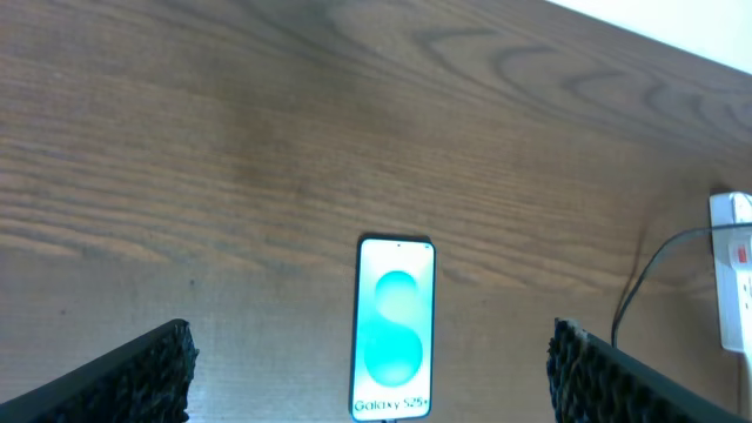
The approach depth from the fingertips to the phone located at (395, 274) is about 0.22 m.
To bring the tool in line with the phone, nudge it right.
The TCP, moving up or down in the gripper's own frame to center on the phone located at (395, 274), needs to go 0.13 m down.
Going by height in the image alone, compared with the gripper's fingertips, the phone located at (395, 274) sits higher.
